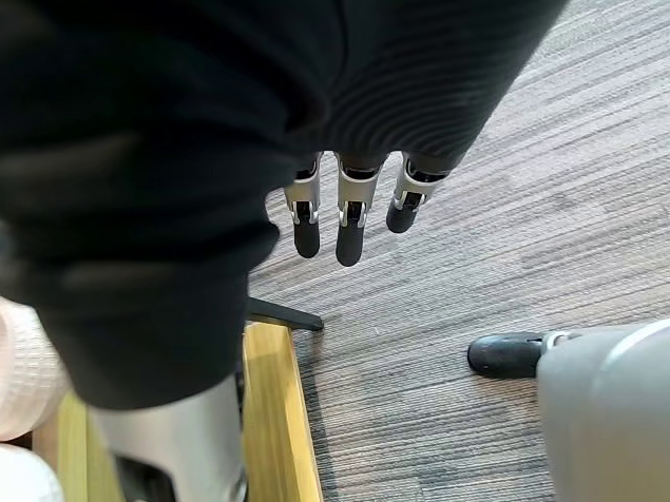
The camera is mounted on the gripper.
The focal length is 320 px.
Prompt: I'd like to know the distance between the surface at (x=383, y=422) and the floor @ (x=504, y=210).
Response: 397 mm

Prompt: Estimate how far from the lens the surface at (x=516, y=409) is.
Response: 448 mm

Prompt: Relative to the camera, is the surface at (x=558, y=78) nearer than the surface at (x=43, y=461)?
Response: no

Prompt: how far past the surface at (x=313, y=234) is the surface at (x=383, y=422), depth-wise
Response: 347 mm

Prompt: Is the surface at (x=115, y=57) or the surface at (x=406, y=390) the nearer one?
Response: the surface at (x=115, y=57)

